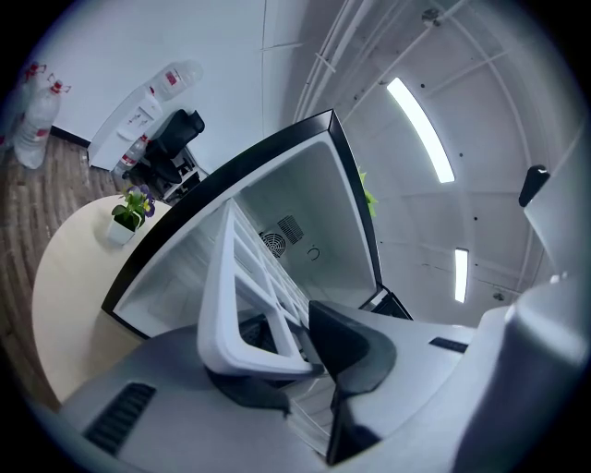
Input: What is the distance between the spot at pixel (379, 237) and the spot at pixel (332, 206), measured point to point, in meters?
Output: Close to 4.680 m.
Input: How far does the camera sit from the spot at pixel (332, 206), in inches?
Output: Estimated at 9.9 in.
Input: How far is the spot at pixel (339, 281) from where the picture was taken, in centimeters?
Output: 40.0 cm, roughly.
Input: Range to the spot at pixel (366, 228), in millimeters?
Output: 218 mm or so.
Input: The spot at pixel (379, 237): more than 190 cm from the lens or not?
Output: Yes
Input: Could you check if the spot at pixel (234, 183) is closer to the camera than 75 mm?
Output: No
